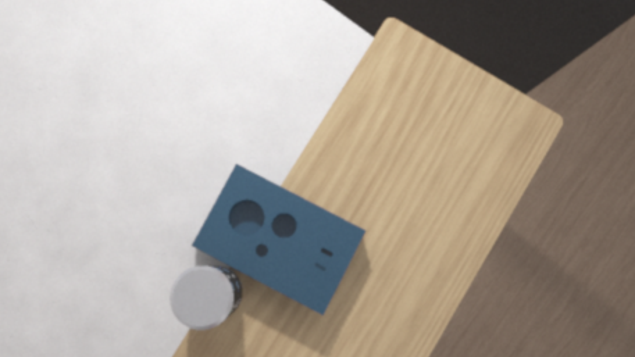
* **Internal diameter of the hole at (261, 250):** 1.6 centimetres
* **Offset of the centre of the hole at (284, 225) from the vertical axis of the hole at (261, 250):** 4.1 centimetres
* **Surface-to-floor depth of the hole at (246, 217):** 1.9 centimetres
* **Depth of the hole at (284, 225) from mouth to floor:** 2.0 centimetres
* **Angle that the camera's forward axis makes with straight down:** 11 degrees
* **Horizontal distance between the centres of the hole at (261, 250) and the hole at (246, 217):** 4.5 centimetres
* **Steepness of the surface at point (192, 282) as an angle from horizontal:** 0 degrees
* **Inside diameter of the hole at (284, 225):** 3.1 centimetres
